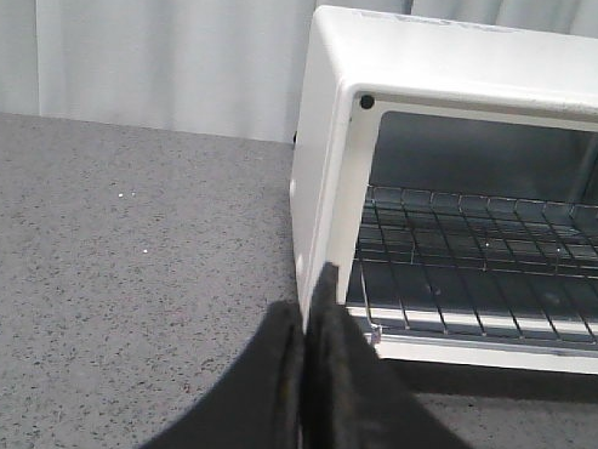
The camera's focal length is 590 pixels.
Which sits in front relative to the camera, the spot at (22, 267) or the spot at (497, 222)? the spot at (22, 267)
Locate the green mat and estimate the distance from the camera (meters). no green mat visible
Calculate the distance from the spot at (339, 131) to the counter seen at (84, 250). approx. 0.271 m
